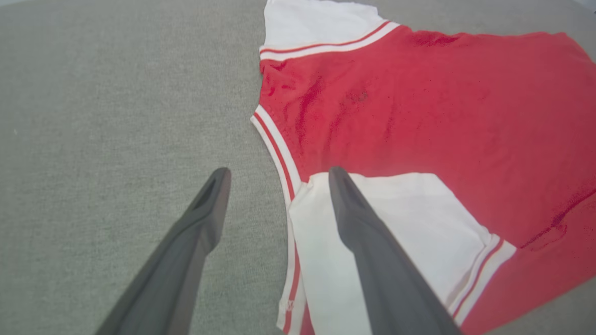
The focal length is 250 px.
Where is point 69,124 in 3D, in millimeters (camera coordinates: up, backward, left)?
(35, -193, 188)

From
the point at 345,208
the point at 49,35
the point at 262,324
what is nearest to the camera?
the point at 345,208

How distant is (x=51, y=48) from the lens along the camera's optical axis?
9.26 inches

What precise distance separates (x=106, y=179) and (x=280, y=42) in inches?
7.98

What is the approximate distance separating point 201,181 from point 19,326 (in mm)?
137

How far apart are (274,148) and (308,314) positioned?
11.6 cm

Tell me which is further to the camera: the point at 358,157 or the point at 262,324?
the point at 358,157

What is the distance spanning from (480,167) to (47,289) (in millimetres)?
325

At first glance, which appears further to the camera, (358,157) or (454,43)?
(454,43)

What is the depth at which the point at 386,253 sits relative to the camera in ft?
0.228

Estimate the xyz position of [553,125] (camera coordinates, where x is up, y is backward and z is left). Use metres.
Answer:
(0.041, -0.244, -0.254)

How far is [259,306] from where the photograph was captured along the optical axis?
159mm

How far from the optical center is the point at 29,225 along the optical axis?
158mm

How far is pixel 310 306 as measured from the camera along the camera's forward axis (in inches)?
6.13

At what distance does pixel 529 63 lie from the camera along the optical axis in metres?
0.283

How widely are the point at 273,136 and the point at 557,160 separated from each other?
0.261 meters

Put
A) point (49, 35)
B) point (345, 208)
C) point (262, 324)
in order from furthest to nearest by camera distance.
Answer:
point (49, 35) > point (262, 324) > point (345, 208)

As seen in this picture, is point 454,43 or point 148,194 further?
point 454,43

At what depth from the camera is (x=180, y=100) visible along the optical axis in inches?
8.38

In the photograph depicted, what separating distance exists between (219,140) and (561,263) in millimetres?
284

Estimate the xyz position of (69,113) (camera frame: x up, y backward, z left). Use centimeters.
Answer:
(4.5, -19.8, 19.4)

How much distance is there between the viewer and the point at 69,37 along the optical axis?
0.245 m

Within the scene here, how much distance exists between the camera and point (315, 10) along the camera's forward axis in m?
0.295
